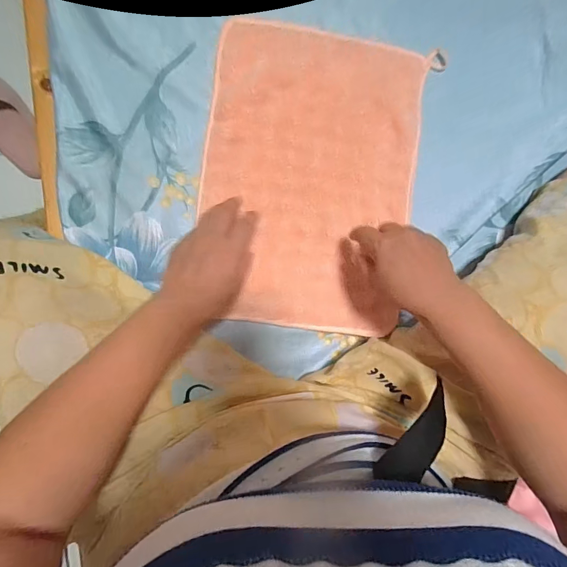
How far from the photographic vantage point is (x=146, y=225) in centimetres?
48.1

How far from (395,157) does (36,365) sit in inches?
18.81

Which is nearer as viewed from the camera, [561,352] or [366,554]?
[366,554]

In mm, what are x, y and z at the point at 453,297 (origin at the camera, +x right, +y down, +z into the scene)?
(153, 13, 337)

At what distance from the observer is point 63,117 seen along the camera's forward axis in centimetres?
47.0

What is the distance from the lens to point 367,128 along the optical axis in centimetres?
49.8

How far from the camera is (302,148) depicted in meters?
0.489

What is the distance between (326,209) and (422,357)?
8.66 inches

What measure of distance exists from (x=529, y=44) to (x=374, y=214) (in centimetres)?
32.2

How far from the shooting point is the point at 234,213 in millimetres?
400

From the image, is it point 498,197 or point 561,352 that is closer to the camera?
point 561,352

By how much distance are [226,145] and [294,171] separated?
0.093 metres

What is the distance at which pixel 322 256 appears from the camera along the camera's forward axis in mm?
496

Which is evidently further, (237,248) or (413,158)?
(413,158)

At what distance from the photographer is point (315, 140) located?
19.27 inches

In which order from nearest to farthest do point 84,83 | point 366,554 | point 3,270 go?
point 366,554 → point 3,270 → point 84,83

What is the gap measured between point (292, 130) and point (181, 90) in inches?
5.94

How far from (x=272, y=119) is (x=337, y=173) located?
0.109 m

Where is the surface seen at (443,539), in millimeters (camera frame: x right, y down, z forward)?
(84, 133, 195)

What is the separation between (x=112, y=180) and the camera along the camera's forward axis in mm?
477

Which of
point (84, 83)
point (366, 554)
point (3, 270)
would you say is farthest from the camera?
point (84, 83)

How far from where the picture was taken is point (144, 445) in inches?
13.73

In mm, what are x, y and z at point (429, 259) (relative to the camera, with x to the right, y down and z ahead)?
(141, -23, 361)
